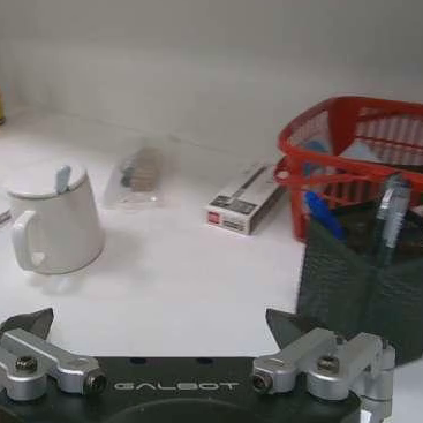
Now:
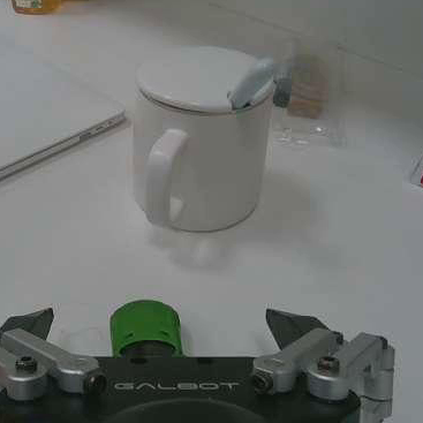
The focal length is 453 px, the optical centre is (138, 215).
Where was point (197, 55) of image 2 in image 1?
[44, 165]
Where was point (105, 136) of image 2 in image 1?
[4, 224]
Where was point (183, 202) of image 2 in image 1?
[45, 254]
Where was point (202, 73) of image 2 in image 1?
[44, 175]
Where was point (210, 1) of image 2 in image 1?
[88, 118]
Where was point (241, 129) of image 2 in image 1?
[68, 205]
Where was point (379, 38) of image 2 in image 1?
[196, 131]
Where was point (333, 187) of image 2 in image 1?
[154, 233]
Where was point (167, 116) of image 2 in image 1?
[23, 204]
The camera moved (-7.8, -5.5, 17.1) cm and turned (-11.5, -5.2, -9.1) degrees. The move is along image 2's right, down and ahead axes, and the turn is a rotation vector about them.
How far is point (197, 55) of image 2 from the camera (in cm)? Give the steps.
In image 1: (44, 165)
Lens distortion: small
Without the rotation = (44, 165) rotated by (11.5, 5.2, 9.1) degrees = (100, 60)
Shift in x = 100 - 197 = -97 px
Pixels from centre = 100 - 138 = -38 px
Depth = (focal length * move right - pixels from centre * move ahead) / shift = (453 * (-7.8) - (-38) * 17.1) / (-97) = (-3533.4 - (-649.8)) / (-97) = -2883.6 / (-97) = 29.7 cm
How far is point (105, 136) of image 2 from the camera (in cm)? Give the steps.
In image 1: (4, 224)
Lens distortion: small
Without the rotation = (4, 224) rotated by (11.5, 5.2, 9.1) degrees = (53, 115)
Shift in x = 53 - 105 = -52 px
Pixels from centre = 53 - 138 = -85 px
Depth = (focal length * move right - pixels from centre * move ahead) / shift = (453 * (-7.8) - (-85) * 17.1) / (-52) = (-3533.4 - (-1453.5)) / (-52) = -2079.9 / (-52) = 40.0 cm
